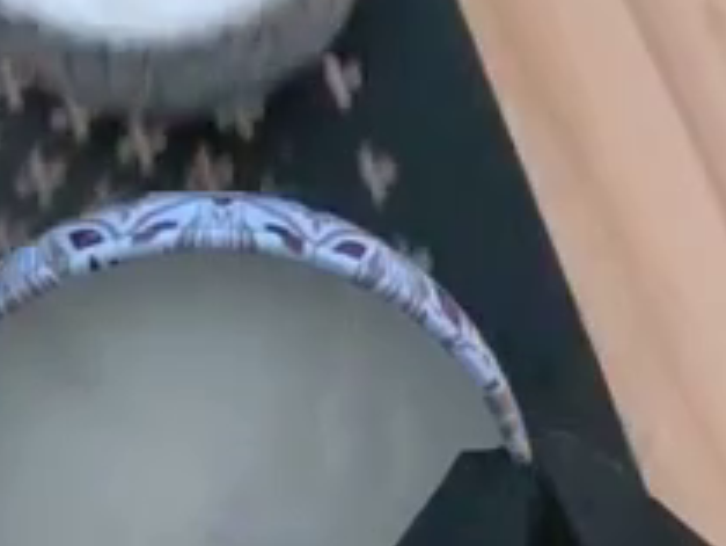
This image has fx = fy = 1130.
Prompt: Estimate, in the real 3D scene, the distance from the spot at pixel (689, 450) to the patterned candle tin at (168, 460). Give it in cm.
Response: ~22.3 cm.

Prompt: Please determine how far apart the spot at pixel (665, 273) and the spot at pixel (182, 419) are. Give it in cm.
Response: ~22.6 cm.

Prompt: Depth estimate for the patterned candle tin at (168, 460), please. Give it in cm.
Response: ~11.9 cm.

